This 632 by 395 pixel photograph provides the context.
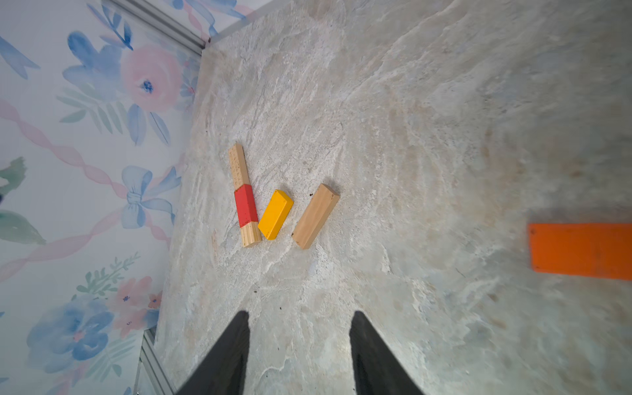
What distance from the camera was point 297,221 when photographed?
0.984ft

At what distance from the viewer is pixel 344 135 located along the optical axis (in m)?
0.27

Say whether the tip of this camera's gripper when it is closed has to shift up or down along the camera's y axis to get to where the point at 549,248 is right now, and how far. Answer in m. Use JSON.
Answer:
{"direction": "up", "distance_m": 0.020}

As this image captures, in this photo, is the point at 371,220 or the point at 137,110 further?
the point at 137,110

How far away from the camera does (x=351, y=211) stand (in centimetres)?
25.2

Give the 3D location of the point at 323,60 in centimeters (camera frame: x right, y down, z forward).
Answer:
(2.9, -17.4, 30.2)

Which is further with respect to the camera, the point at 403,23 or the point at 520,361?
the point at 403,23

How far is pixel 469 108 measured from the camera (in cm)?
19.2

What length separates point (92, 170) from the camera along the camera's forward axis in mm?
474

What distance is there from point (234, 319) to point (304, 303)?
8.29 inches

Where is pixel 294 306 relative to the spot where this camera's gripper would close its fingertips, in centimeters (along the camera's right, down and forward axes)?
(-1.0, 8.2, 19.2)

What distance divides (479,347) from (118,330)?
729 mm

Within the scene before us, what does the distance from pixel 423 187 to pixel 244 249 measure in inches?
10.83

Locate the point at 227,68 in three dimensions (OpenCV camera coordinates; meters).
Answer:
(-0.155, -0.250, 0.462)

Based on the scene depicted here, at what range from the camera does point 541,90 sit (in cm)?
16.5

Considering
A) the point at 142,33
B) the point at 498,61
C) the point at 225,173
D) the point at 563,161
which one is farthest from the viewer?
the point at 142,33

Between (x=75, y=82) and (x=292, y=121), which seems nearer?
(x=292, y=121)

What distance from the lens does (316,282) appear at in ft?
0.89

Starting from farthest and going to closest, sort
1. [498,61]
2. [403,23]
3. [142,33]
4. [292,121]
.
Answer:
[142,33]
[292,121]
[403,23]
[498,61]

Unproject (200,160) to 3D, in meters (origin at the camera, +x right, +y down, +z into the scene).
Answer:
(-0.225, -0.076, 0.493)

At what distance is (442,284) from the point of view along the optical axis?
191mm

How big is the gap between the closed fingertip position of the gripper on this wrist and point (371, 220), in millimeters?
161

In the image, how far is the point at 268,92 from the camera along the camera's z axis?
36.8 cm

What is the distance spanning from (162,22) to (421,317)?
28.14 inches

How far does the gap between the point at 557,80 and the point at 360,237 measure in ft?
0.62

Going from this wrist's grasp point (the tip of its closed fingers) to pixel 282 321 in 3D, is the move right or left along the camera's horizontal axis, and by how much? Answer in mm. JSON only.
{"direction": "left", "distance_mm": 27}

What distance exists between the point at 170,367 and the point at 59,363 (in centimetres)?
24.2
